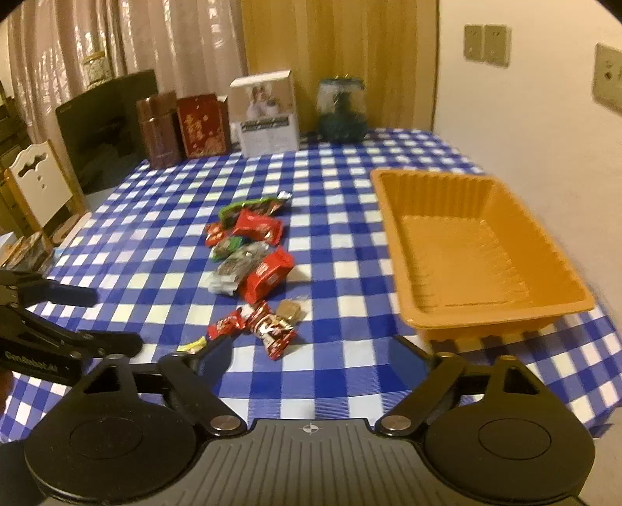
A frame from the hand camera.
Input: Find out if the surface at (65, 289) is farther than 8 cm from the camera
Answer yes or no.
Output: yes
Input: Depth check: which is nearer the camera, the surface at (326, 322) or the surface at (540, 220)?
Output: surface at (326, 322)
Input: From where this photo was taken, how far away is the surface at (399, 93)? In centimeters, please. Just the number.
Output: 66.1
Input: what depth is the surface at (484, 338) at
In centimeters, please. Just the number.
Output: 24.4
